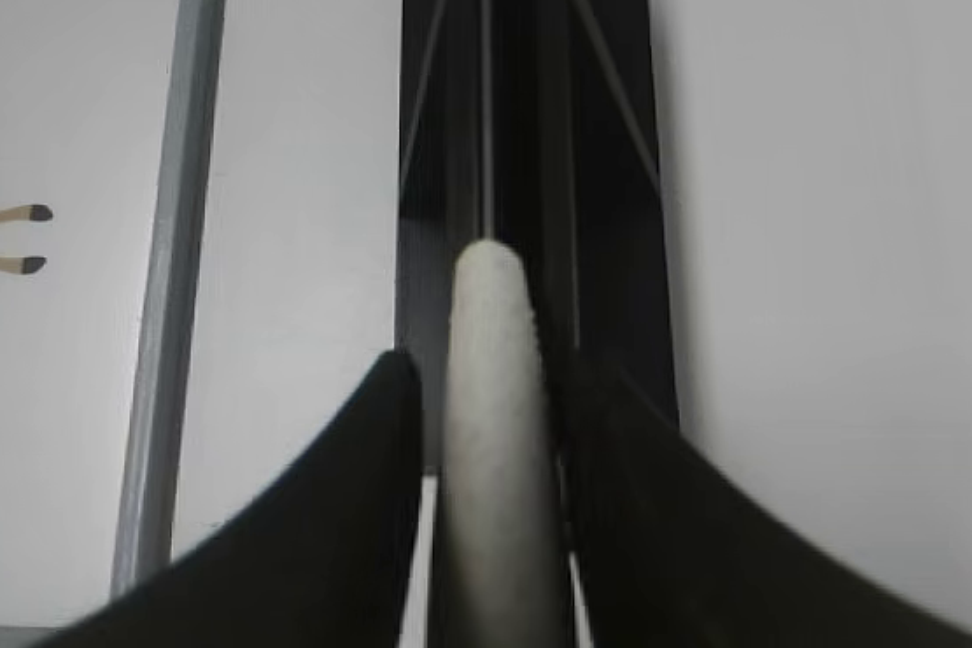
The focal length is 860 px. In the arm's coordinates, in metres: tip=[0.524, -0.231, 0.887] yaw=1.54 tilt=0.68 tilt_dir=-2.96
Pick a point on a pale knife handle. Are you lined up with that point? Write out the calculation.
Pale knife handle: at (501, 447)
Spot straight below the gripper: (499, 417)
Gap right in the picture ≈ 0.004 m
Gap up in the picture ≈ -0.004 m
Picture right, in the arm's axes = (cos(yaw), sin(yaw)) = (cos(1.54), sin(1.54)) = (0.031, 1.000)
Picture up, in the arm's axes = (-sin(yaw), cos(yaw)) = (-1.000, 0.031)
Move = gap right × picture right + gap up × picture up = 0.004 × (0.031, 1.000) + (-0.004) × (-1.000, 0.031) = (0.004, 0.004) m
Goal = tip + move = (0.524, -0.231) + (0.004, 0.004) = (0.528, -0.227) m
Length of the move = √(0.004² + 0.004²) = 0.006 m
Lined up (within 0.02 m)? 0.006 < 0.02, so yes
